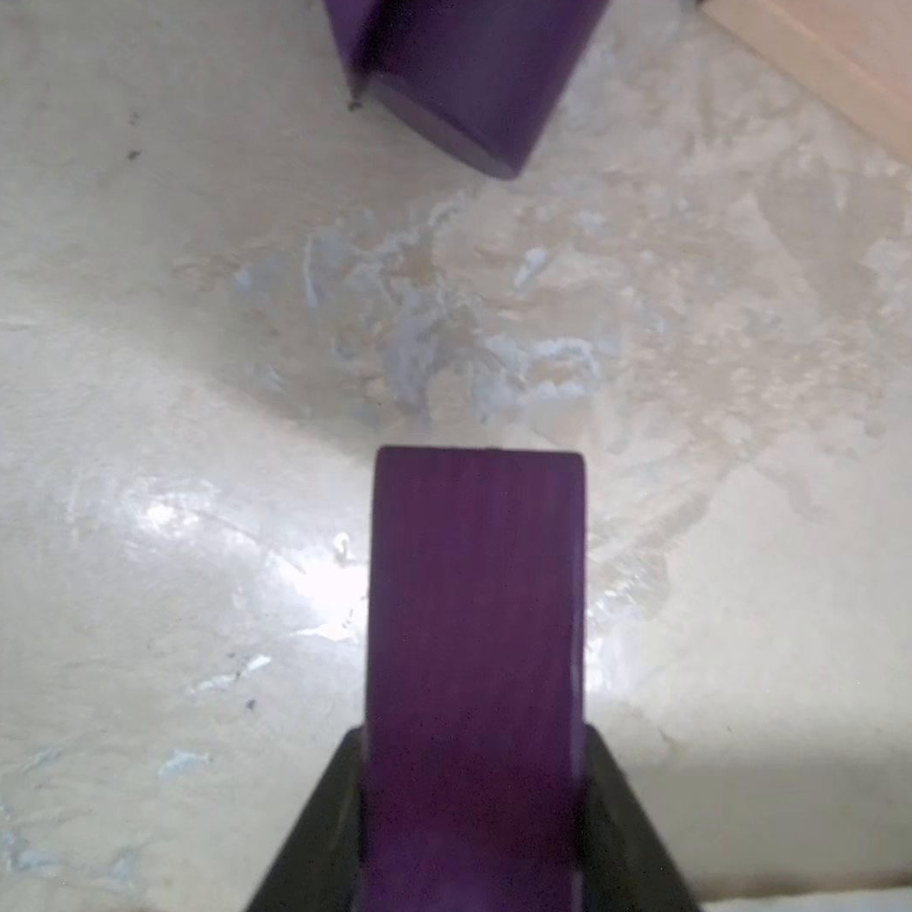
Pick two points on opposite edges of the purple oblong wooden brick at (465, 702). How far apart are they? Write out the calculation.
Actual size ≈ 2.8 cm
Opposite edges: (366, 700), (582, 706)
Size in the image = √((582 - 366)² + (706 - 700)²) = 216 px
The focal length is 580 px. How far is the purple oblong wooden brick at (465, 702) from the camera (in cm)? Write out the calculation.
Distance from the camera = focal length · actual size / size in the image = 580 · 2.8 / 216 = 7.5 cm
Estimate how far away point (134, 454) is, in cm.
12.3
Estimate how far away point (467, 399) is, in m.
0.128
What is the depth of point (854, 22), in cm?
10.2
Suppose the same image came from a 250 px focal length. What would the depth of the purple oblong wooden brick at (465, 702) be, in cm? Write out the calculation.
Distance from the camera = focal length · actual size / size in the image = 250 · 2.8 / 216 = 3.2 cm
